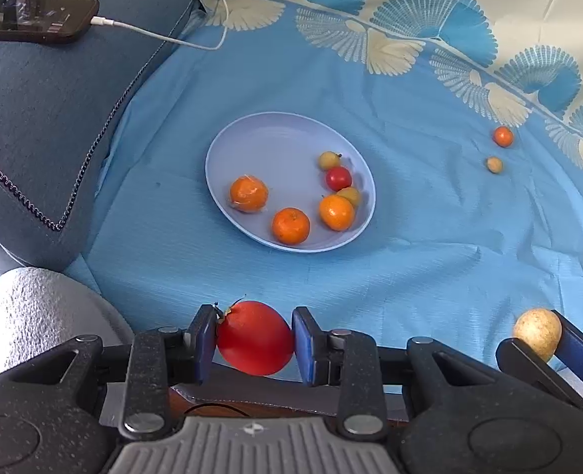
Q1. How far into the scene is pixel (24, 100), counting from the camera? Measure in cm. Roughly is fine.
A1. 23 centimeters

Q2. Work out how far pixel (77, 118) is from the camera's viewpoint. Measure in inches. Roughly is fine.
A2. 12 inches

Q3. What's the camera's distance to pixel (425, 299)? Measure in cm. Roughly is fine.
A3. 40 centimeters

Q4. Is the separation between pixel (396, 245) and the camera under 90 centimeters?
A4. Yes

